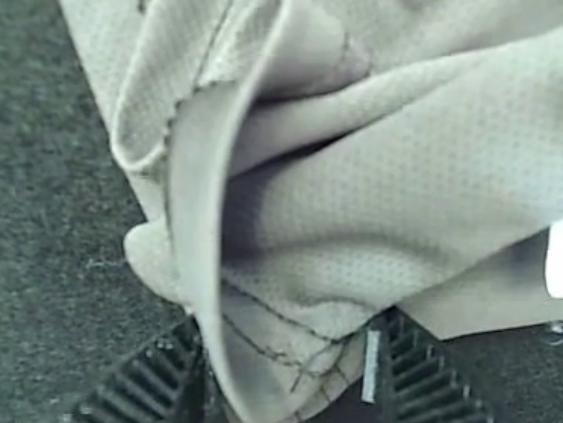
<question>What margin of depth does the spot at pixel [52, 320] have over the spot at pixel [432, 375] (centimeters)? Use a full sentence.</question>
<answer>Along the optical axis, the spot at pixel [52, 320] is offset behind the spot at pixel [432, 375] by 5.0 centimetres.</answer>
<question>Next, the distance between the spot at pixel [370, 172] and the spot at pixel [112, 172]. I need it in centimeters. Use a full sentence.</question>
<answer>The spot at pixel [370, 172] and the spot at pixel [112, 172] are 5.6 centimetres apart.</answer>
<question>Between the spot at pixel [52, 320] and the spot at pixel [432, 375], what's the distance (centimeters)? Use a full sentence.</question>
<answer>The spot at pixel [432, 375] lies at a distance from the spot at pixel [52, 320] of about 9.1 centimetres.</answer>
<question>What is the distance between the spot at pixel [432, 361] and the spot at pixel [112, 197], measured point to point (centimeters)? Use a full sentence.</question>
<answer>A straight line from the spot at pixel [432, 361] to the spot at pixel [112, 197] would be 7.5 centimetres long.</answer>
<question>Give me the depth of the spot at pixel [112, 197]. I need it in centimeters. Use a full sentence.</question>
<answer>Seen from the camera, the spot at pixel [112, 197] lies at a depth of 14.7 centimetres.</answer>
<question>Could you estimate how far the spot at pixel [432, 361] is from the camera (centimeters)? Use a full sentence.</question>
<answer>Along the camera's viewing axis, the spot at pixel [432, 361] is 11.0 centimetres out.</answer>
